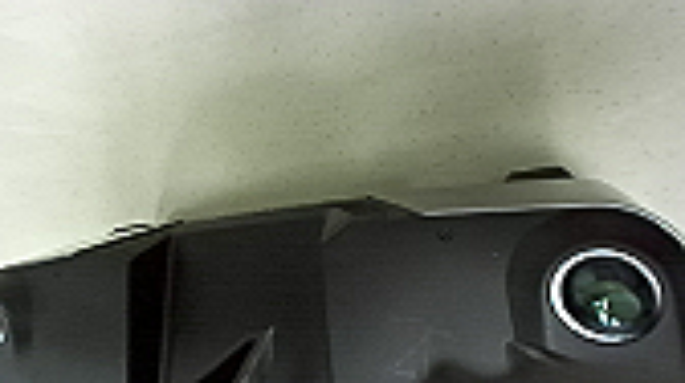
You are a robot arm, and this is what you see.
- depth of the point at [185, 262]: 38 cm
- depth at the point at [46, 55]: 76 cm
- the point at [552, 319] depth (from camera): 23 cm
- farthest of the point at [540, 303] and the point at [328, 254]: The point at [328, 254]
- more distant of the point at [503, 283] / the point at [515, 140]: The point at [515, 140]
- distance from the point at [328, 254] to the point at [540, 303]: 15 cm
